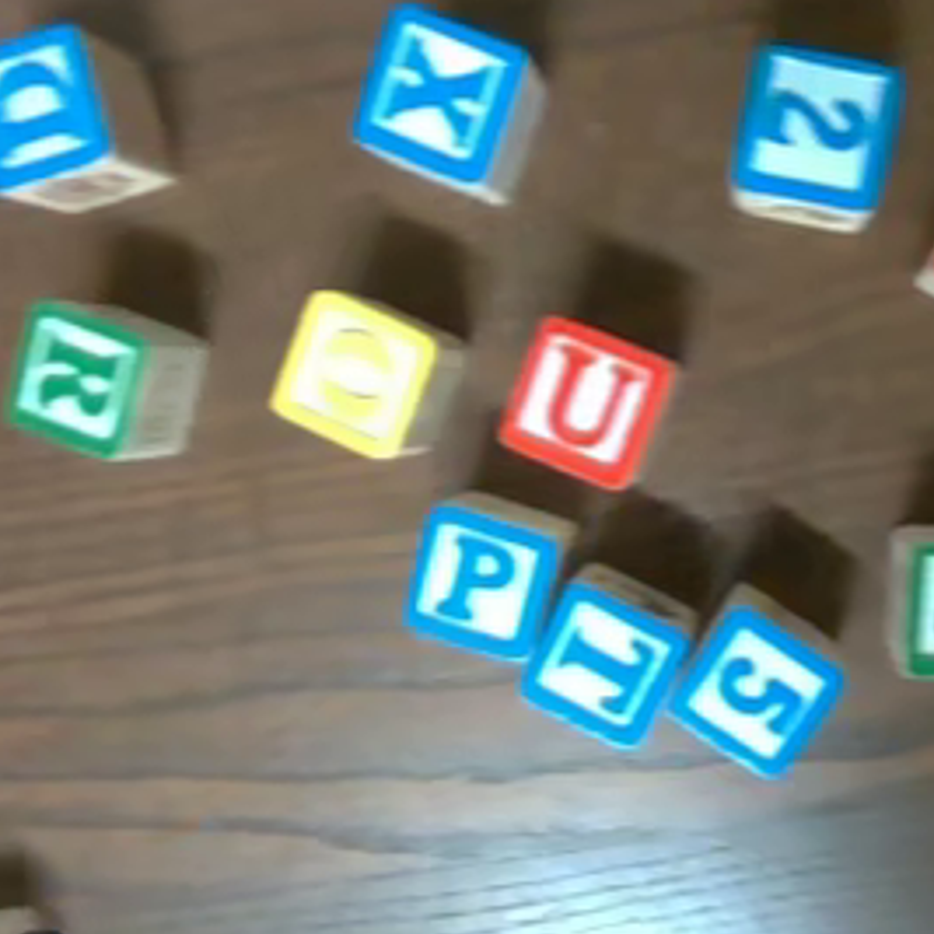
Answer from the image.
1. To pass between the green cube @ column 106, row 379 and the blue cube @ column 816, row 145 without going around either, which side of the green cube @ column 106, row 379 should the fingers skim past, right or left?
right
2. If the blue cube @ column 816, row 145 is to end up where the green cube @ column 106, row 379 is now, must it go right or left in the camera view?
left
